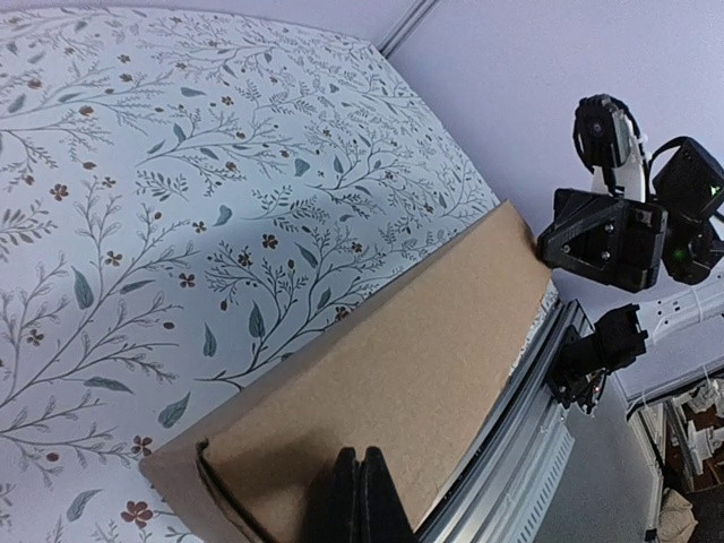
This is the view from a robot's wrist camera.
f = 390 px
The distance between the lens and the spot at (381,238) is 454 millimetres.
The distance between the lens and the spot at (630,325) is 478 millimetres.
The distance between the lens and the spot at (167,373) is 243 millimetres.
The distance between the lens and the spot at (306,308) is 342 millimetres.
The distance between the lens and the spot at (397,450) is 108 millimetres.
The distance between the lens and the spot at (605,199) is 245 millimetres.
